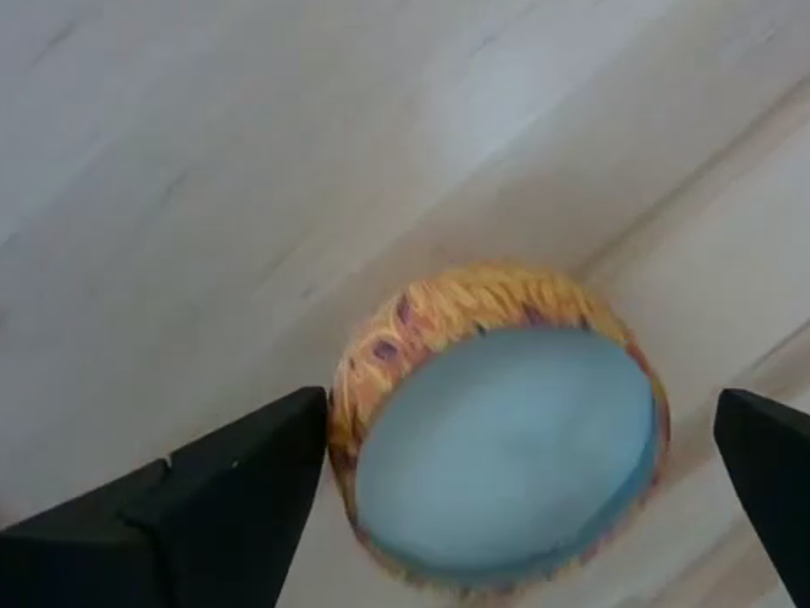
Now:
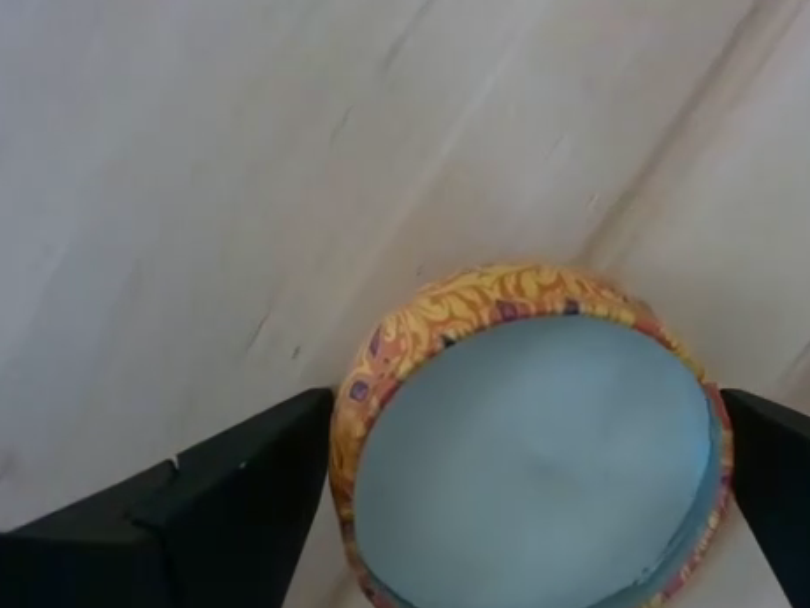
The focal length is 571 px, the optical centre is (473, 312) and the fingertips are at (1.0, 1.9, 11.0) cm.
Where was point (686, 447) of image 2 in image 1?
[624, 446]
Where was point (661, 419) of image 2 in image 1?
[611, 420]
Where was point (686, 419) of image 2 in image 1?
[630, 424]
